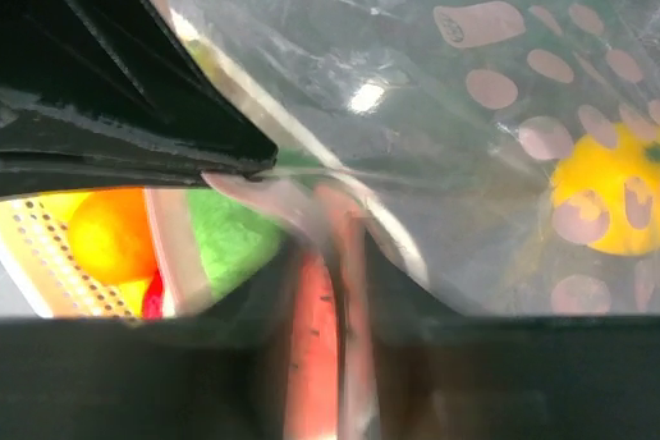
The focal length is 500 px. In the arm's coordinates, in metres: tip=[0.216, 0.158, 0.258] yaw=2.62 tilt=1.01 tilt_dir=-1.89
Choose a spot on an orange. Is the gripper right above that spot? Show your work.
Orange: at (110, 234)
Spot straight below the gripper: (429, 221)
Error right in the image ≈ -0.211 m
Error up in the image ≈ -0.008 m
Image right, in the arm's axes = (cos(yaw), sin(yaw)) = (cos(2.62), sin(2.62)) = (-0.867, 0.498)
Image up, in the arm's axes = (-sin(yaw), cos(yaw)) = (-0.498, -0.867)
Move = error right × image right + error up × image up = -0.211 × (-0.867, 0.498) + (-0.008) × (-0.498, -0.867) = (0.187, -0.098) m
Goal = tip + move = (0.216, 0.158) + (0.187, -0.098) = (0.403, 0.060) m
Length of the move = √(0.187² + (-0.098)²) = 0.211 m
Lined up (within 0.02 m)? 0.211 ≥ 0.02, so no
